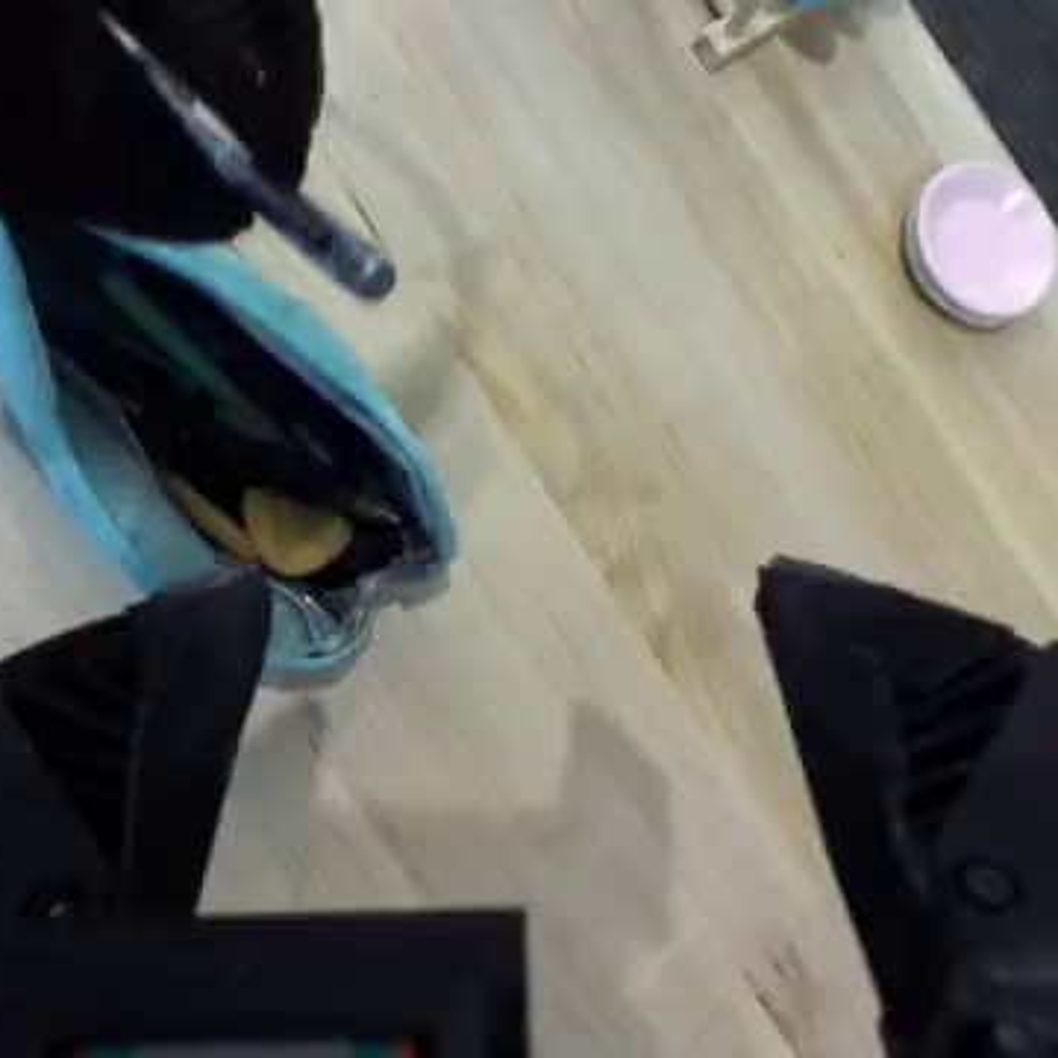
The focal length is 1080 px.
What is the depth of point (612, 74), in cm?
50.6
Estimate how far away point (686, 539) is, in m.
0.474
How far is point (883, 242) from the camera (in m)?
0.527
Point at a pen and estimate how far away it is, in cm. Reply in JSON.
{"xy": [271, 195], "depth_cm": 23.8}
